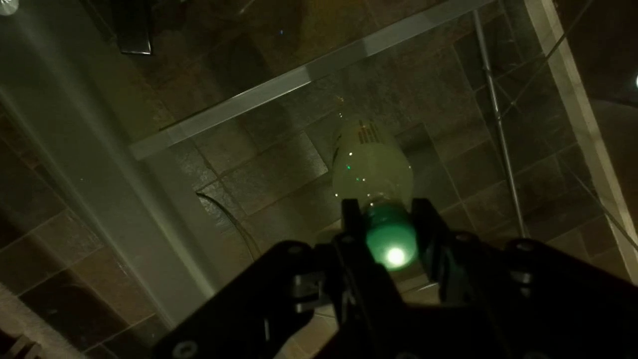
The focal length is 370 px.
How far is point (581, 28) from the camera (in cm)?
84.9
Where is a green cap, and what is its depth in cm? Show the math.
Location: (391, 236)
Endpoints: (387, 203), (394, 270)
Size in pixels = sqrt((394 - 387)**2 + (270 - 203)**2) = 67 px
True size ~ 2.9 cm
Depth = focal length * true size / size in pixels = 370 * 2.9 / 67 = 16.0 cm
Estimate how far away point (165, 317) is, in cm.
37.5
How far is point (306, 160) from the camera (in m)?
1.11
